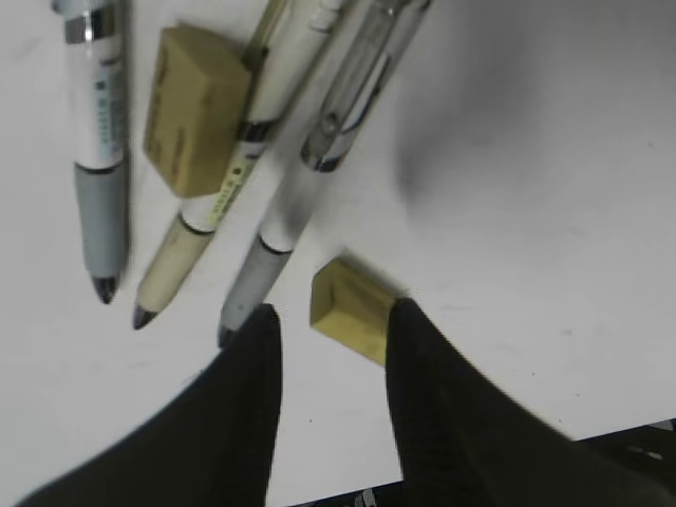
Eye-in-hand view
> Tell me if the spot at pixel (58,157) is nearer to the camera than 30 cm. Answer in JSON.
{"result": true}
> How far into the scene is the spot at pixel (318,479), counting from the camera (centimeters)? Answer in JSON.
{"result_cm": 26.1}
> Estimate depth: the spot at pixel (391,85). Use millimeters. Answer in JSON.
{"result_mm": 127}
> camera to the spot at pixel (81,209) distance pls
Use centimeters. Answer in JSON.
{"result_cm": 13.9}
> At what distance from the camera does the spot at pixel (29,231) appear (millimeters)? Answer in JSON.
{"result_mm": 154}
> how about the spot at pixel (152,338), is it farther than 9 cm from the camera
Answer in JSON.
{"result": true}
